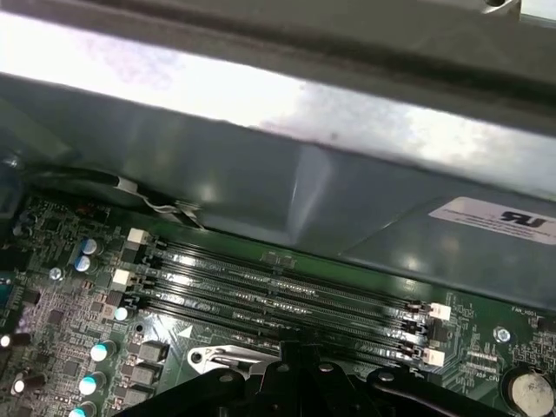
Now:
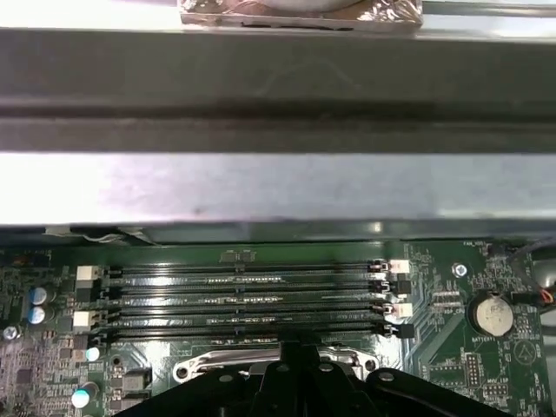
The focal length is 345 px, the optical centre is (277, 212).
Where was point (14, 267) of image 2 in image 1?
[76, 214]
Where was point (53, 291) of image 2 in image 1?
[102, 246]
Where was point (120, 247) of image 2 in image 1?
[172, 222]
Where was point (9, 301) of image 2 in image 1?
[63, 244]
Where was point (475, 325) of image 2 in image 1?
[508, 398]
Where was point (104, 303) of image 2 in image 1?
[143, 270]
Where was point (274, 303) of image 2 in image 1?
[302, 315]
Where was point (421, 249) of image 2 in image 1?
[465, 302]
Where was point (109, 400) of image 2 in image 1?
[122, 363]
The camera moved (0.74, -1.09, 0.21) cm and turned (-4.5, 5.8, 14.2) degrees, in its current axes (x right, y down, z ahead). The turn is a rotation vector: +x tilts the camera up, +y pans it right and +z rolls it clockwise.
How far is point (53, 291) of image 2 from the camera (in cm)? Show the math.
Match in image 1: (102, 246)
Lens distortion: small
Without the rotation = (102, 246) rotated by (4.5, -5.8, -14.2) degrees = (69, 268)
Disparity in y = 268 − 291 = -23 px
Pixels from centre = 268 − 212 = 56 px
Depth = (focal length × move down − pixels from centre × move ahead) / disparity = (345 × (-1.09) − 56 × 0.21) / (-23) = (-376.05 − 11.76) / (-23) = -387.81 / (-23) = 16.9 cm
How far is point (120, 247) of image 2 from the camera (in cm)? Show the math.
Match in image 1: (172, 222)
Lens distortion: small
Without the rotation = (172, 222) rotated by (4.5, -5.8, -14.2) degrees = (136, 226)
Disparity in y = 226 − 247 = -21 px
Pixels from centre = 226 − 212 = 14 px
Depth = (focal length × move down − pixels from centre × move ahead) / disparity = (345 × (-1.09) − 14 × 0.21) / (-21) = (-376.05 − 2.94) / (-21) = -378.99 / (-21) = 18.0 cm
